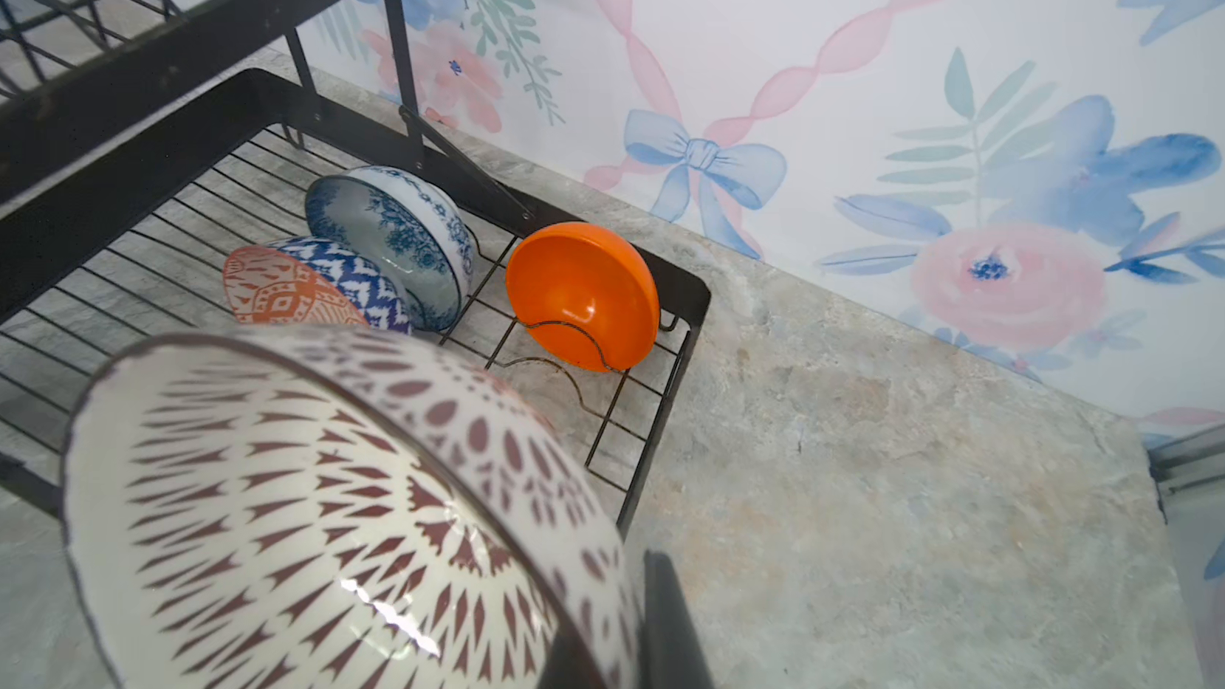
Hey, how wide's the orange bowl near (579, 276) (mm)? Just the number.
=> 111
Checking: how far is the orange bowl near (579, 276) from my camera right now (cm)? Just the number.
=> 35.0
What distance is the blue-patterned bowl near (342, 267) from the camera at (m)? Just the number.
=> 0.267
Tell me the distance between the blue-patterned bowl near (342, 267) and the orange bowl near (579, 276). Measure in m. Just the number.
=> 0.145
